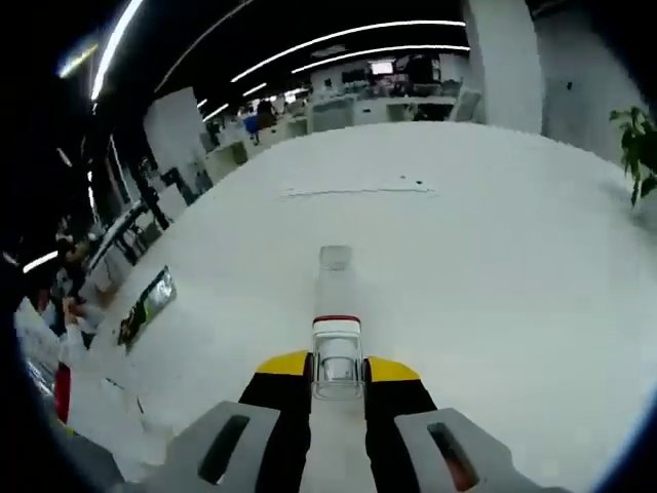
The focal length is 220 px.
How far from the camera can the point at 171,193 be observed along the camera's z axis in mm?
1396

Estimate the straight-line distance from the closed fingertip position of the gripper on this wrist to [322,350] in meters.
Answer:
0.032

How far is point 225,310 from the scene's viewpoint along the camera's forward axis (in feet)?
0.674

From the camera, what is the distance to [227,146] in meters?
2.647

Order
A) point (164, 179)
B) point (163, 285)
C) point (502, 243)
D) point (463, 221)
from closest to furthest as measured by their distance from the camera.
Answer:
point (502, 243) < point (463, 221) < point (163, 285) < point (164, 179)

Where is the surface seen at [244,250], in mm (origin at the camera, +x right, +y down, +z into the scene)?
(-134, -8, 281)

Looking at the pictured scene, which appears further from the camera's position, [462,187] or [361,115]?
[361,115]

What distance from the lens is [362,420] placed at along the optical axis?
105mm

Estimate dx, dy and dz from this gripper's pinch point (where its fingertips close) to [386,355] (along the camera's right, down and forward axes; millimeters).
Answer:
(20, 13, 7)

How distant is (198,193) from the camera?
3.362m

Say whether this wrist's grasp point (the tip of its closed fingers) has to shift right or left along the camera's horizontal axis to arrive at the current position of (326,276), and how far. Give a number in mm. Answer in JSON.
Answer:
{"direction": "left", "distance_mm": 21}

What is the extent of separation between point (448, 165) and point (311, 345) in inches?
13.88

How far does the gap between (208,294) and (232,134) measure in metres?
3.319

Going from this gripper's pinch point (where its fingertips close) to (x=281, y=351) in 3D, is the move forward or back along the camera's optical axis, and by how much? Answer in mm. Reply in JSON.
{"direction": "forward", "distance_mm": 29}

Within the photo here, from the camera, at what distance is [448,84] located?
2.197 meters

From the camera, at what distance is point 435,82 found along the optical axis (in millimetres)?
2302

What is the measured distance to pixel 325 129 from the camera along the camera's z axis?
4.913 feet

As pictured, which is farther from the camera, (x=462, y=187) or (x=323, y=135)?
(x=323, y=135)

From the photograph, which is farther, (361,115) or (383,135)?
(361,115)

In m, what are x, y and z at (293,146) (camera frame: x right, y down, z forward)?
(-0.188, -0.430, 0.758)

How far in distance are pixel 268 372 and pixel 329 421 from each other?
66 mm

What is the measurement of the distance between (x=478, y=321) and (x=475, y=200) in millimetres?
175

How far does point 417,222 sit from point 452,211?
0.050 m

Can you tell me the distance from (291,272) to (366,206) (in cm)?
13.2

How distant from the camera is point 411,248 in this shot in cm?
20.4

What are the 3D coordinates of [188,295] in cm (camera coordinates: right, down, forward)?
(-21.3, 5.5, 24.4)

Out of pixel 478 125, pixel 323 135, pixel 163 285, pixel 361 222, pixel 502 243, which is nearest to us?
pixel 502 243
